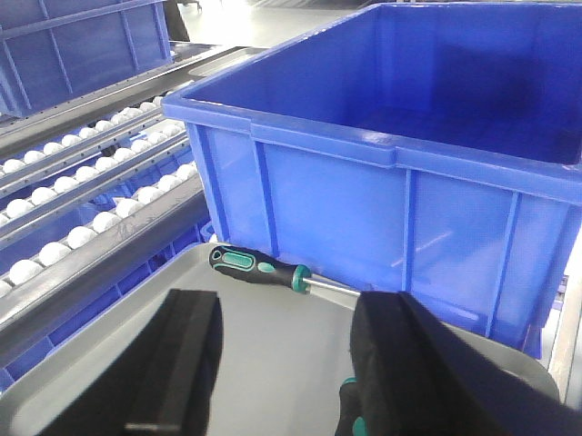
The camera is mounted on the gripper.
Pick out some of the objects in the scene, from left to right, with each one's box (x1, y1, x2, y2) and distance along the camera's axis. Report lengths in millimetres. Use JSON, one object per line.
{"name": "blue plastic bin", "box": [0, 0, 172, 117], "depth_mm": 964}
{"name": "roller conveyor rail", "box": [0, 132, 188, 250], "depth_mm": 623}
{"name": "roller conveyor rail", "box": [0, 108, 164, 198], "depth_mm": 781}
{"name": "roller conveyor rail", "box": [0, 43, 246, 159], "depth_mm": 846}
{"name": "roller conveyor rail", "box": [0, 177, 208, 367], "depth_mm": 419}
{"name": "blue plastic bin", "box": [0, 216, 208, 393], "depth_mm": 490}
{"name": "blue plastic bin", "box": [163, 4, 582, 354], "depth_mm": 280}
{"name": "black and green screwdriver", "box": [209, 245, 360, 306], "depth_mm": 424}

